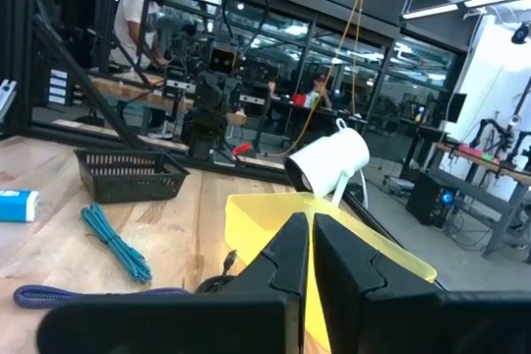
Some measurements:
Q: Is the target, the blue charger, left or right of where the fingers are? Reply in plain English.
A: Pretty sure it's left.
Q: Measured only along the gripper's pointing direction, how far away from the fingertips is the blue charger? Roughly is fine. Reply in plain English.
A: 10 inches from the fingertips.
